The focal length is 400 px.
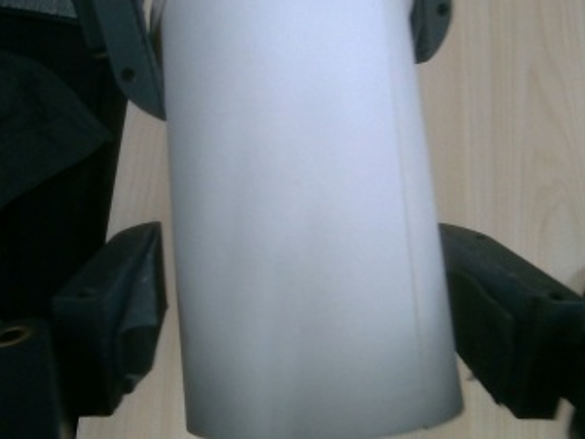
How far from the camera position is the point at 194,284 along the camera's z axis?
0.074 metres

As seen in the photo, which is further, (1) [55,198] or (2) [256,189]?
(1) [55,198]

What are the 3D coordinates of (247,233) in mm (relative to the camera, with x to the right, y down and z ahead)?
(-8, 2, 70)

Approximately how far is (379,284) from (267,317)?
2.0 centimetres

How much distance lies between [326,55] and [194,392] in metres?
0.066

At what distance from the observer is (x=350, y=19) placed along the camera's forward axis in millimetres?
71

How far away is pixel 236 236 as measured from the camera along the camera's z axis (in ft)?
0.230

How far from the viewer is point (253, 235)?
6.9 cm

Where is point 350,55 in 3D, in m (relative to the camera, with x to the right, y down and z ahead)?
(0.010, -0.029, 0.071)

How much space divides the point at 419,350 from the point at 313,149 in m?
0.040

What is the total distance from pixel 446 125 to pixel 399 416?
208mm

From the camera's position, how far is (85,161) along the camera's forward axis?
25.6 centimetres

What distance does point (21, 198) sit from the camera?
241 millimetres

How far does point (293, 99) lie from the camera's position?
0.070 metres

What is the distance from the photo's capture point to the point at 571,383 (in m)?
0.072

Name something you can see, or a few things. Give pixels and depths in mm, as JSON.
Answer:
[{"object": "cup wall", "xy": [302, 220], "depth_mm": 69}]

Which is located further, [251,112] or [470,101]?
[470,101]

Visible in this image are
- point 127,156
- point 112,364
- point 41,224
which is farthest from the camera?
point 41,224
